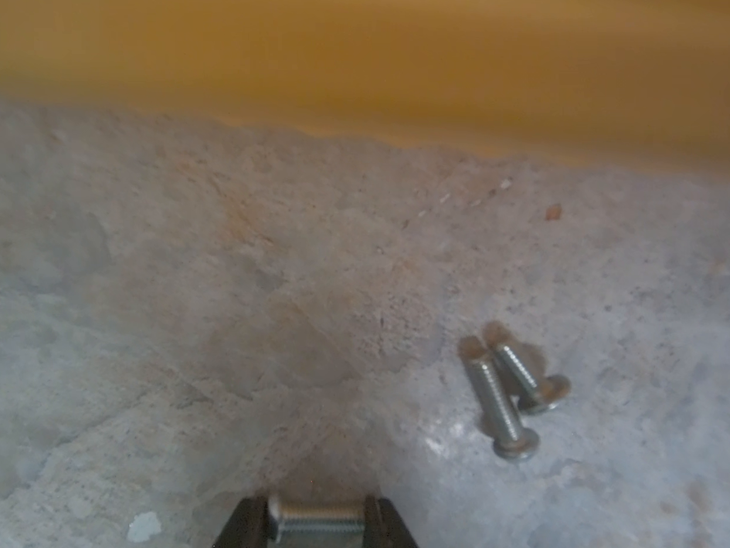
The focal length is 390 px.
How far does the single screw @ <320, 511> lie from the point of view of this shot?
about 8.7 cm

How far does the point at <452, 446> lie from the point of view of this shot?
about 9.0 cm

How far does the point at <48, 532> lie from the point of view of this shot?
about 8.1 cm

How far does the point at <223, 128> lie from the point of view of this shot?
about 7.6 cm

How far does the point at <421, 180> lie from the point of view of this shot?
about 8.2 cm

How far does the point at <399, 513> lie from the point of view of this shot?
about 9.0 cm

